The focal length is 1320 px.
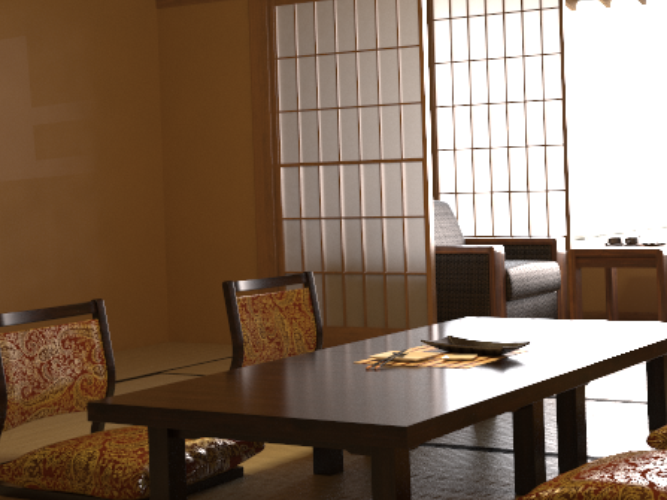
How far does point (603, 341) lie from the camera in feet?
14.0

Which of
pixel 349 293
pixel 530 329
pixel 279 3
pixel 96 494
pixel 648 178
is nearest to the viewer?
pixel 96 494

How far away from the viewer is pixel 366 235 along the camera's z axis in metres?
10.0

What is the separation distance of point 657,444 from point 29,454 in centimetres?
187

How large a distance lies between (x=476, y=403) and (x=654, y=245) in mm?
3899

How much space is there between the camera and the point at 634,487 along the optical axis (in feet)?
10.3

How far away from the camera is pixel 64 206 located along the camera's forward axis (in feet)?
23.8

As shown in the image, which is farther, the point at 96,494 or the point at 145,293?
the point at 145,293

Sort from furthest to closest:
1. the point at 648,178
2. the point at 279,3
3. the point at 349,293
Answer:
the point at 648,178
the point at 349,293
the point at 279,3

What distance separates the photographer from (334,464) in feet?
13.7

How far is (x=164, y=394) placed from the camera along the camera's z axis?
11.9 feet

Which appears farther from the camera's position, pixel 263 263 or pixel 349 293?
pixel 349 293

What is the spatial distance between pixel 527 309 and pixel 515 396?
392 centimetres

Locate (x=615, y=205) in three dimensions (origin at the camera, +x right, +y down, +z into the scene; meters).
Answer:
(3.13, -0.49, 14.48)

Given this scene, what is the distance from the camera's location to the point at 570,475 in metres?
3.32

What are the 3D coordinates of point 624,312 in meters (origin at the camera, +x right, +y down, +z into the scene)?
(1.77, 0.39, 7.98)

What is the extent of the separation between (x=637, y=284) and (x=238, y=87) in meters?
2.67

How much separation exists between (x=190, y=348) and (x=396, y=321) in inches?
105

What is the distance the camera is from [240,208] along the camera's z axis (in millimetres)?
7510

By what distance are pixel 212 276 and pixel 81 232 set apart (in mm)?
786

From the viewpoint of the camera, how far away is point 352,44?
10.9 m

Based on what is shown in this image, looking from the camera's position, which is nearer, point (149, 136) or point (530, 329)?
point (530, 329)

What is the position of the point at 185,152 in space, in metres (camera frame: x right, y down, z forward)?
(-0.84, -0.56, 7.72)
